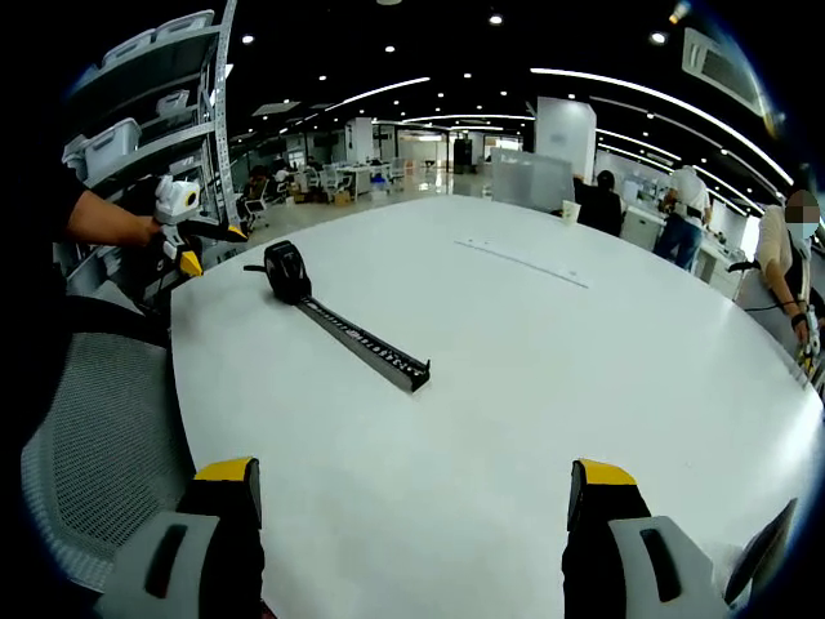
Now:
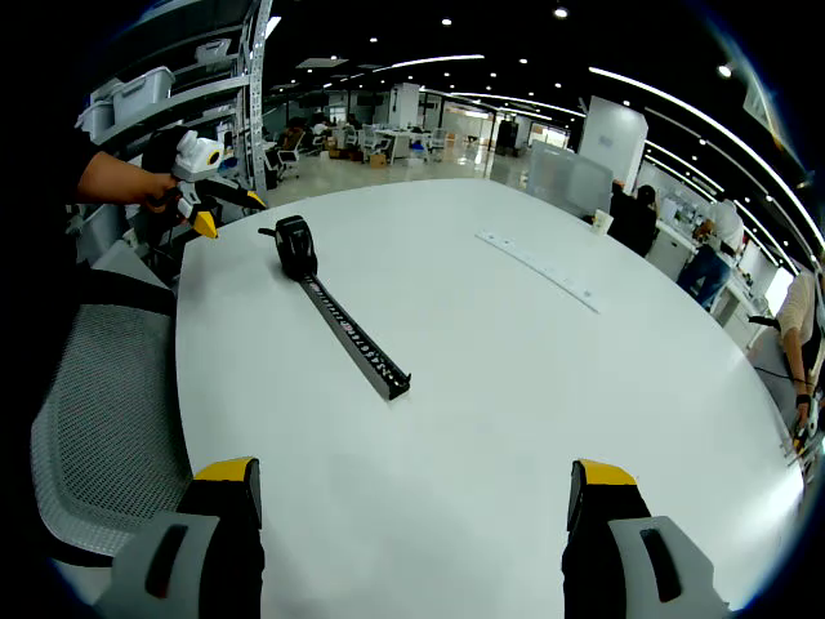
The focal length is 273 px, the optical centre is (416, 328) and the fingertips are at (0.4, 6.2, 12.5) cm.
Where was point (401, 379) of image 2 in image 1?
[420, 369]
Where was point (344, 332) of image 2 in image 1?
[352, 338]
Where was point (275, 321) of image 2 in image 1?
[274, 342]
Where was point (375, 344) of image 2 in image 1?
[386, 344]
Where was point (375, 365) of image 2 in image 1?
[391, 362]
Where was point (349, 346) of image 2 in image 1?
[359, 350]
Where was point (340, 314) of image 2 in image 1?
[344, 324]
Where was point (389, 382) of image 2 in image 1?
[409, 374]
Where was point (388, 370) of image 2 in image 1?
[405, 364]
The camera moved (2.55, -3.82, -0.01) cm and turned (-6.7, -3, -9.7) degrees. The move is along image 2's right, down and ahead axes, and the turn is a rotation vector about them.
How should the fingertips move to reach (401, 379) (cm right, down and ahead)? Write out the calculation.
In image 1: (420, 369)
Lens distortion: small
With the camera's turn undone = (420, 369) rotated by (6.7, 3, 9.7) degrees = (430, 338)
Disparity in y = 338 - 379 = -41 px
Pixels from centre = 338 - 328 = 10 px
Depth = (focal length * move down - pixels from centre * move ahead) / disparity = (273 * (-3.82) - 10 * (-0.01)) / (-41) = (-1042.86 - (-0.1)) / (-41) = -1042.76 / (-41) = 25.4 cm
Right of the camera ~ -1.4 cm
Down from the camera ~ 4.9 cm
From the fingertips = (right, down, depth) - fingertips = (-1.4, 4.9, 25.4) - (0.4, 6.2, 12.5) = (-1.8, -1.3, 12.9) cm
Between the fingers? no
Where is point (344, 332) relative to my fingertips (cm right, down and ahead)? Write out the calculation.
In image 1: (352, 338)
Lens distortion: small
With the camera's turn undone = (352, 338) rotated by (6.7, 3, 9.7) degrees = (369, 297)
Disparity in y = 297 - 332 = -35 px
Pixels from centre = 297 - 328 = -31 px
Depth = (focal length * move down - pixels from centre * move ahead) / disparity = (273 * (-3.82) - (-31) * (-0.01)) / (-35) = (-1042.86 - 0.31) / (-35) = -1043.17 / (-35) = 29.8 cm
Right of the camera ~ -8.0 cm
Down from the camera ~ 0.4 cm
From the fingertips = (right, down, depth) - fingertips = (-8.0, 0.4, 29.8) - (0.4, 6.2, 12.5) = (-8.4, -5.8, 17.3) cm
Between the fingers? no
